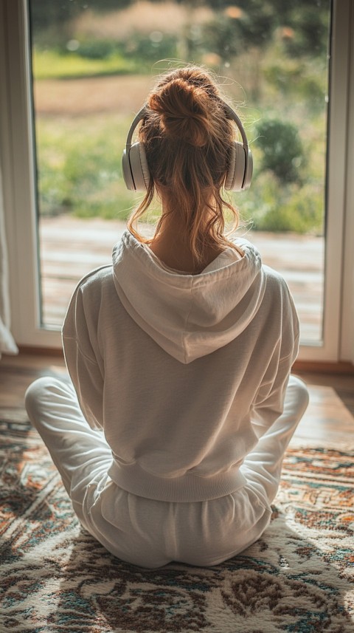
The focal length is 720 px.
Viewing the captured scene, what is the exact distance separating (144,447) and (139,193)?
6.70 ft

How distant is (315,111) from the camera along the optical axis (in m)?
2.73

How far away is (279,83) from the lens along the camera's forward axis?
2.93 m

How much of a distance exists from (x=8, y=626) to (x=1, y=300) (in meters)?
1.45

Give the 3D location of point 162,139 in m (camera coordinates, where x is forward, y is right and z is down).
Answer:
(1.24, -0.02, -0.30)

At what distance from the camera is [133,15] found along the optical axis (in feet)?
9.27

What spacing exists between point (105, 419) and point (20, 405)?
1026mm

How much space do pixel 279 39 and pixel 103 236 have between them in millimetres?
1498

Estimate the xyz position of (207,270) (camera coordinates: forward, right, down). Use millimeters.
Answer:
(1318, 56, -83)

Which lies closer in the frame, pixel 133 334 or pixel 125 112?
pixel 133 334

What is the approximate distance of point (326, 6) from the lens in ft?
8.07

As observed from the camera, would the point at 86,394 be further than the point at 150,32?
No

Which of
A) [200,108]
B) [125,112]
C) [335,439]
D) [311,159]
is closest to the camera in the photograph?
[200,108]

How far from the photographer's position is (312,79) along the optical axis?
2.71m

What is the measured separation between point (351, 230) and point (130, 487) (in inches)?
56.5

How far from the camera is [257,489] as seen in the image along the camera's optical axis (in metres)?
1.56

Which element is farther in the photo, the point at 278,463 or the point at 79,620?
the point at 278,463

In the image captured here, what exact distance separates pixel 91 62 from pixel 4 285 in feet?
3.98

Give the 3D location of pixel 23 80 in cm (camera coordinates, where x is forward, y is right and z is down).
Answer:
(261, -55, -85)

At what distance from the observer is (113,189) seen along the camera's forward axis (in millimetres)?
3604

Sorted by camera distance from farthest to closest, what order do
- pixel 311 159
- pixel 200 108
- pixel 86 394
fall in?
1. pixel 311 159
2. pixel 86 394
3. pixel 200 108

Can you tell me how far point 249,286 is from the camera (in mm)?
1350

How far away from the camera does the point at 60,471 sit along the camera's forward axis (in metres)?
1.64
